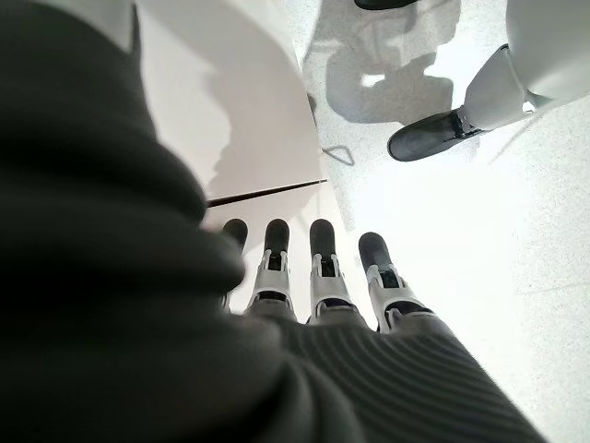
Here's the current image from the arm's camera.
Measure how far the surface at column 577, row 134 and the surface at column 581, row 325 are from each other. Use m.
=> 0.333 metres
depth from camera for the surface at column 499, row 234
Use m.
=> 0.492 metres
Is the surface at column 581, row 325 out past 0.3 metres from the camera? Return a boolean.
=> true
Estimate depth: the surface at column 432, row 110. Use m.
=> 0.493 metres
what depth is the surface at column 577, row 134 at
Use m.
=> 0.424 metres
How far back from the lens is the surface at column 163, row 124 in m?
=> 0.138 metres
